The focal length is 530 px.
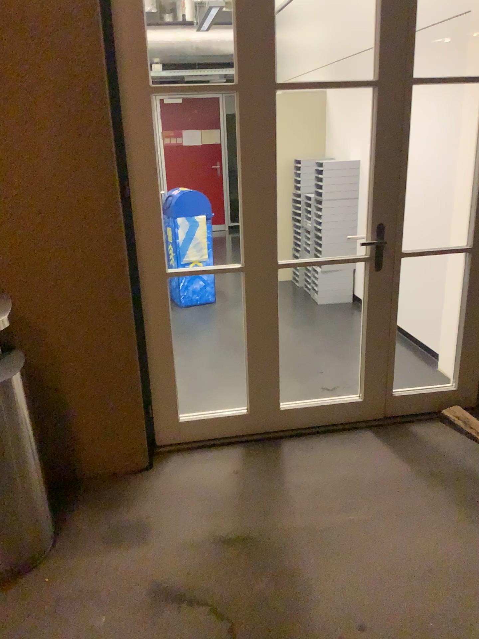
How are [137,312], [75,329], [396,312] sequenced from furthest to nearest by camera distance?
[396,312], [137,312], [75,329]

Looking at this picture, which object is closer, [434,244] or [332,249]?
[434,244]

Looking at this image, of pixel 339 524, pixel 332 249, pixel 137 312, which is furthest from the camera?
pixel 332 249

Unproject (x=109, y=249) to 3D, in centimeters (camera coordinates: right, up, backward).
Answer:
(-54, 27, -225)

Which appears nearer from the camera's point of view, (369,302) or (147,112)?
(147,112)

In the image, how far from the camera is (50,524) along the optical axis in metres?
2.15

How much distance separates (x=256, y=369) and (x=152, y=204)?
3.13 feet

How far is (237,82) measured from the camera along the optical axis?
2266mm

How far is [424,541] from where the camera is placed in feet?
6.66

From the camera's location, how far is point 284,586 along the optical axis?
1.86 m

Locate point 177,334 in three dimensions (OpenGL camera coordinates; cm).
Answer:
(-48, -17, -412)

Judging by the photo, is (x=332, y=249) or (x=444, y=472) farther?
(x=332, y=249)

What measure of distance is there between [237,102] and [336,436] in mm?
1710

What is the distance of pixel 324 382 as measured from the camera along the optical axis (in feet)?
9.96

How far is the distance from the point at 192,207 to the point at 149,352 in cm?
258

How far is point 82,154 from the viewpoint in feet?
6.86

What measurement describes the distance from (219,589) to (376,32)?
2317 millimetres

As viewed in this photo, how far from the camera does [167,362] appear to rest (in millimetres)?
2662

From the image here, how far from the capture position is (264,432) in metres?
2.78

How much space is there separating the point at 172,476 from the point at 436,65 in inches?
116

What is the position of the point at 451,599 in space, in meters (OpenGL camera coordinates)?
(0.71, -0.96, -1.78)

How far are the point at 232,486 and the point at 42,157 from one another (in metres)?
1.61

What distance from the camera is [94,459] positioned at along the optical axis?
252 centimetres
